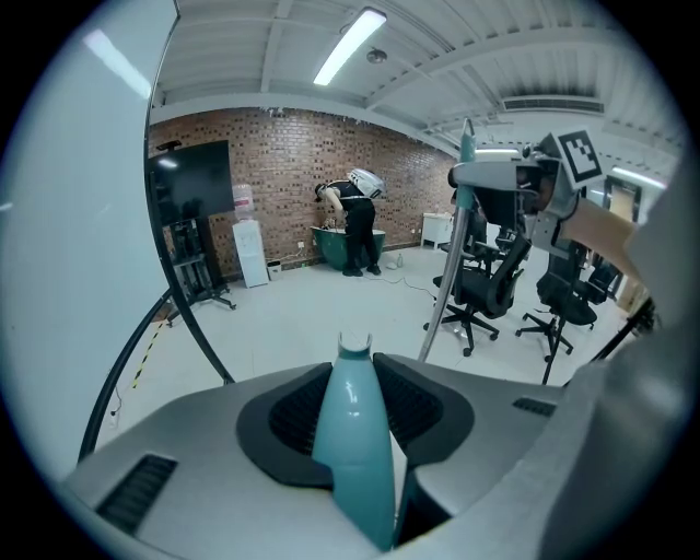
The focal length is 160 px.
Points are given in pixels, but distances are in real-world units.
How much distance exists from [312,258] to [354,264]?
0.748 meters

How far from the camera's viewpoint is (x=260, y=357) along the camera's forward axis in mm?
1015

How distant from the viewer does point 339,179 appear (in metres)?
2.268

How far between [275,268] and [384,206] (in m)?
2.176

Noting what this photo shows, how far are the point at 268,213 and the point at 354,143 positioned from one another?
66.92 inches

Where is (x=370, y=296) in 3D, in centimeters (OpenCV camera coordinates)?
(21.7, 21.2, 174.4)

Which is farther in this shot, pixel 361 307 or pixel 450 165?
pixel 450 165

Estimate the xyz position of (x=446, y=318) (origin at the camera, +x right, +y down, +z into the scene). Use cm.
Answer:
(79.1, 34.1, 120.6)

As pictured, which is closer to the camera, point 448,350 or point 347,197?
point 448,350

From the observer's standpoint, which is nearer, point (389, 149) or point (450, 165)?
point (389, 149)

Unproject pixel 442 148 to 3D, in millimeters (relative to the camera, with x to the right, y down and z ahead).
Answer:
(2214, -3107, 3007)

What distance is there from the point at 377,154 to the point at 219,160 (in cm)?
236.1

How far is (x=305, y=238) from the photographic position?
7.820 ft

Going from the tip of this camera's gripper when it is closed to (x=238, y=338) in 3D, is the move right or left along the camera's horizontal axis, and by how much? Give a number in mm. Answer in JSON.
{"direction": "left", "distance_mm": 918}

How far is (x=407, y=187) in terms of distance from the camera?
2.947 meters

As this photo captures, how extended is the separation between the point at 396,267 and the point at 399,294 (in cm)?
78.4

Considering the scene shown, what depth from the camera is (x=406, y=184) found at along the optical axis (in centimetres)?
290.5

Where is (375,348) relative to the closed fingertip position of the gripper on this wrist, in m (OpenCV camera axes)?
(0.177, 0.461, 1.009)

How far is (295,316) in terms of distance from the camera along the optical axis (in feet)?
4.711

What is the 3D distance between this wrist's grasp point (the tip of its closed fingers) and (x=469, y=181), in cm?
21.2

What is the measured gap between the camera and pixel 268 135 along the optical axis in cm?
155.2

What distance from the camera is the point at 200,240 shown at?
1.412 meters

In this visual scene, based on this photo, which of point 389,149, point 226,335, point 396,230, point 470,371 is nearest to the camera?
point 470,371

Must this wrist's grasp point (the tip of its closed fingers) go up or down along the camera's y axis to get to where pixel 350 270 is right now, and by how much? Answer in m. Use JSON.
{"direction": "up", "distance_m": 0.145}

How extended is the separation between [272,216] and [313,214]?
0.581 metres

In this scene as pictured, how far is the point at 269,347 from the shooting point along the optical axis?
1.100 meters

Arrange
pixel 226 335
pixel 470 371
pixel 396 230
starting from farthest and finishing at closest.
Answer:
pixel 396 230 → pixel 226 335 → pixel 470 371
